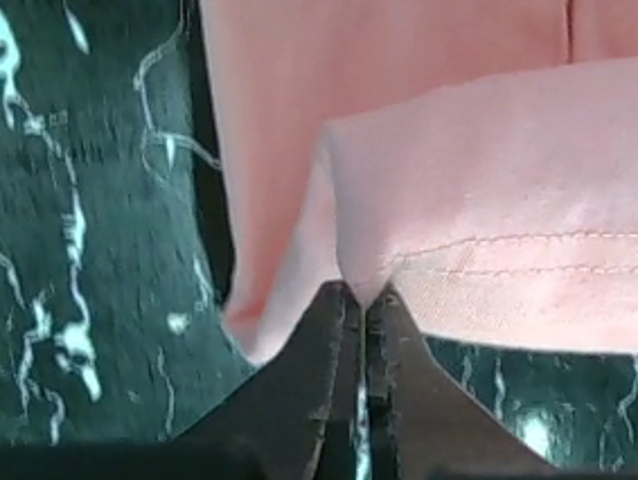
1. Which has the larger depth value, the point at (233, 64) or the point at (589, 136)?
The point at (233, 64)
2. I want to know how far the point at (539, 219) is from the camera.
6.2 in
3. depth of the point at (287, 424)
3.4 in
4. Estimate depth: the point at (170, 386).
11.5 in
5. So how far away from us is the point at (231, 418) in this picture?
3.5 in
